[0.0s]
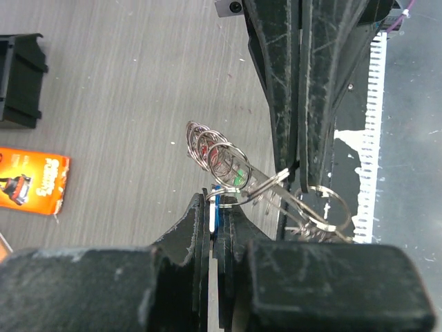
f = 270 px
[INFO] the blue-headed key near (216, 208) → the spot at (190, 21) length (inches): 18.5
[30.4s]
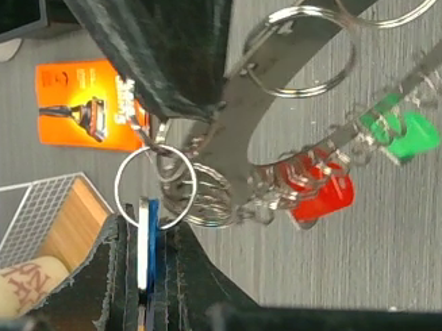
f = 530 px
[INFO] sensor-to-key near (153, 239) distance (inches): 4.6
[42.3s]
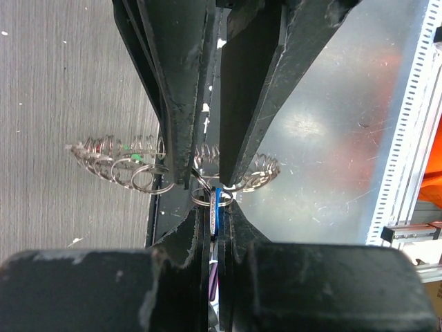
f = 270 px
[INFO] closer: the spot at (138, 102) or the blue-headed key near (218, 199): blue-headed key near (218, 199)
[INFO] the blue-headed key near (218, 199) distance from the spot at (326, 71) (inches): 17.1
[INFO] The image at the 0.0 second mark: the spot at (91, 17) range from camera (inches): 20.2
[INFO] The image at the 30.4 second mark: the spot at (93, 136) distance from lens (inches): 23.9
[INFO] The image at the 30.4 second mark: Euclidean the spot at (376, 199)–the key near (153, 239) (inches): 14.0
